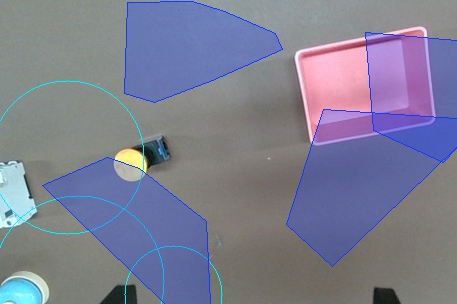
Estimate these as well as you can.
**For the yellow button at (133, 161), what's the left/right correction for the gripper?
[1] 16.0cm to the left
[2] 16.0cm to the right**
1

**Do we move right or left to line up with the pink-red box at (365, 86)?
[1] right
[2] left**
1

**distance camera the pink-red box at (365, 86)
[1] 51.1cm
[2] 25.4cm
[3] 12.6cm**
1

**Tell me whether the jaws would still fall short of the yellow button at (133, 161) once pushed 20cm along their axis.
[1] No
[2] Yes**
2

